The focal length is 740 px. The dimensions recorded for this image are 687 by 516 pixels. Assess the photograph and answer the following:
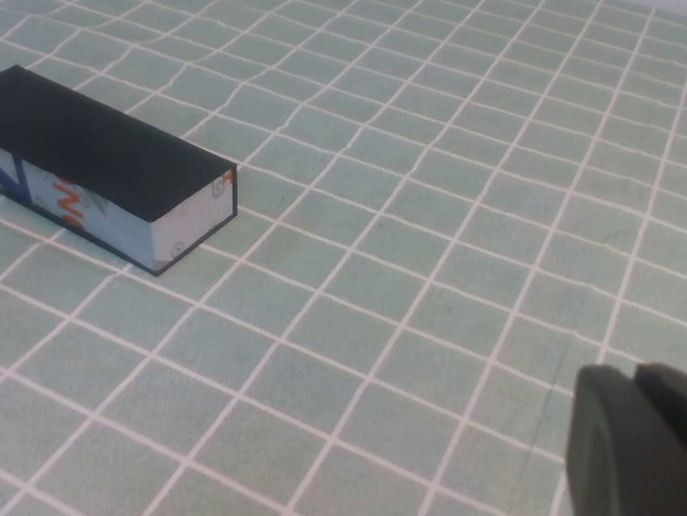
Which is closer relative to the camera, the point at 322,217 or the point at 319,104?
the point at 322,217

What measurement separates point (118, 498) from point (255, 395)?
0.08 metres

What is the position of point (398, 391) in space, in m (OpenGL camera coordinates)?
(0.028, -0.069, -0.381)

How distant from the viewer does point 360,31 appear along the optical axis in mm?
715

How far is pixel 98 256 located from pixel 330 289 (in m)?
0.14

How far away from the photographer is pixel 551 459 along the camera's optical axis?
1.166ft

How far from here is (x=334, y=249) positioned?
0.47 meters

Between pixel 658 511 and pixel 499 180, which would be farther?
pixel 499 180

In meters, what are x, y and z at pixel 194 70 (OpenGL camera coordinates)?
(-0.125, 0.156, -0.632)

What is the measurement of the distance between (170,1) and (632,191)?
18.32 inches

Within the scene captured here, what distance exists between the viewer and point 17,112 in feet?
1.52

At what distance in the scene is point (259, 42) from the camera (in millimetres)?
681

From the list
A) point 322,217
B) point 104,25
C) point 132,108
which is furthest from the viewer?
point 104,25

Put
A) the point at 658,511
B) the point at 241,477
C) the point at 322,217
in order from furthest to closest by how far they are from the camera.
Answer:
the point at 322,217 > the point at 241,477 > the point at 658,511

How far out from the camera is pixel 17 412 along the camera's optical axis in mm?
355

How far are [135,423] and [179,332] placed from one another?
6.1 centimetres

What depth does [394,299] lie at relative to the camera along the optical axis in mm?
434

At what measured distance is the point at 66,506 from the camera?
320 mm

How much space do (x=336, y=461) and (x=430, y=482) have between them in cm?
4.5

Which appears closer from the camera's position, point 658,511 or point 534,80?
point 658,511

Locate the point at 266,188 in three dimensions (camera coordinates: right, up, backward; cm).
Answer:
(-5.3, 4.8, -51.0)

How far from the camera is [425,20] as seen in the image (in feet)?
2.45

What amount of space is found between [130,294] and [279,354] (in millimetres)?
95
